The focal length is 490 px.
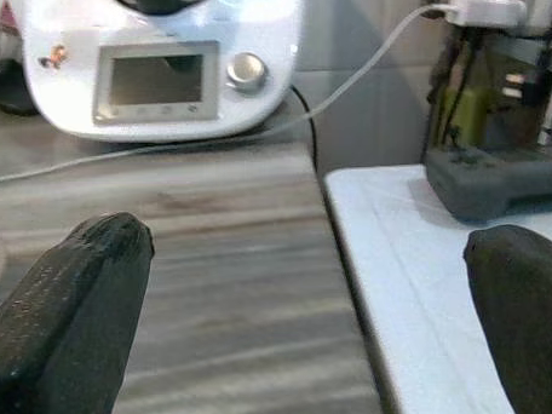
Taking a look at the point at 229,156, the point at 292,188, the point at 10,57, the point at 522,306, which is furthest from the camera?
the point at 10,57

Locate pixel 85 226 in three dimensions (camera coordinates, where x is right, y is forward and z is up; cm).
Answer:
(-3.4, 8.7, -0.4)

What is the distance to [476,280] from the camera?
10.1 cm

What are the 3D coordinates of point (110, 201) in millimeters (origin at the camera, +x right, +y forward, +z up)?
(-132, 394, 5)

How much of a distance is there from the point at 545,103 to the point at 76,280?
47.8 cm

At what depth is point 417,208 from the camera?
371 mm

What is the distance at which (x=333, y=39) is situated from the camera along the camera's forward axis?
0.785 meters

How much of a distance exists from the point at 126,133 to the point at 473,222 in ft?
1.070

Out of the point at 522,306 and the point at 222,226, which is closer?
the point at 522,306

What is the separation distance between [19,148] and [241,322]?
0.413 metres

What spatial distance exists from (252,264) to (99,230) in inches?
8.59

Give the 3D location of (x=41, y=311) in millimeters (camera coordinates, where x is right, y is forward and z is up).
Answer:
(-31, 64, -14)

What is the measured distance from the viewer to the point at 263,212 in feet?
1.198

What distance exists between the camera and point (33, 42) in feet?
1.692

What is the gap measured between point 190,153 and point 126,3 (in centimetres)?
18.2

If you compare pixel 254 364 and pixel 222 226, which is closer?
pixel 254 364

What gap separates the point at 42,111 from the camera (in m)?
0.496

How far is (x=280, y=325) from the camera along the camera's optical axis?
247 mm

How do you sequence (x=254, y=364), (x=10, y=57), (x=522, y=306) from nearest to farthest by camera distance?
(x=522, y=306) < (x=254, y=364) < (x=10, y=57)

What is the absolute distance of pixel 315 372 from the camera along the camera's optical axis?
0.217m

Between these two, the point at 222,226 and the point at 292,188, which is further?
the point at 292,188

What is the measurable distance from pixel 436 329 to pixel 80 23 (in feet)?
1.544

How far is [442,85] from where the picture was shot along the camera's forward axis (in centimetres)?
69.8
